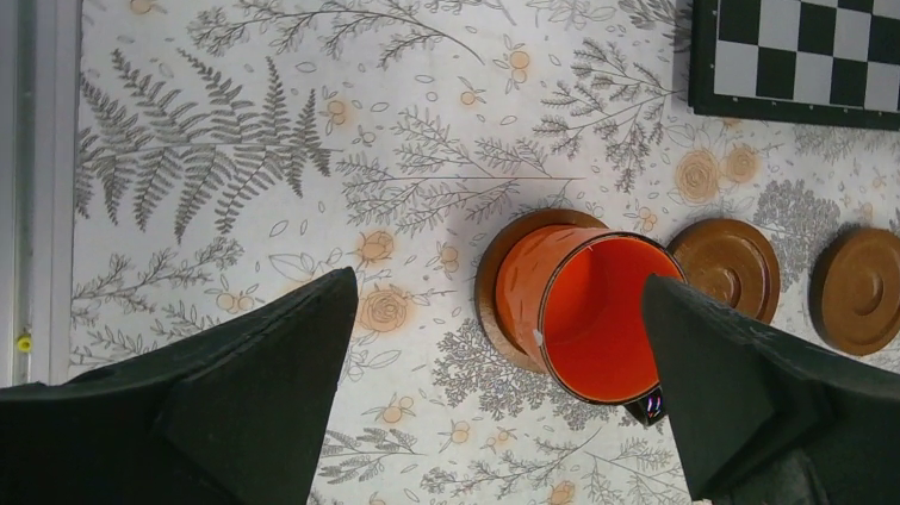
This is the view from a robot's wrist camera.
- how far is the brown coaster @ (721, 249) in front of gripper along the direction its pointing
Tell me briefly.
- 0.147 meters along the approach axis.
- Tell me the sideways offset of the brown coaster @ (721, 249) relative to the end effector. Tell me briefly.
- Close to 0.160 meters right.
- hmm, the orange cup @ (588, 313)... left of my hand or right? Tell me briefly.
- It's right for the orange cup @ (588, 313).
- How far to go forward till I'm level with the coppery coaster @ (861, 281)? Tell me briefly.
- Estimated 0.157 meters.
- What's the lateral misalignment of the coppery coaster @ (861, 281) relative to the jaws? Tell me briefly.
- For the coppery coaster @ (861, 281): 0.300 meters right.
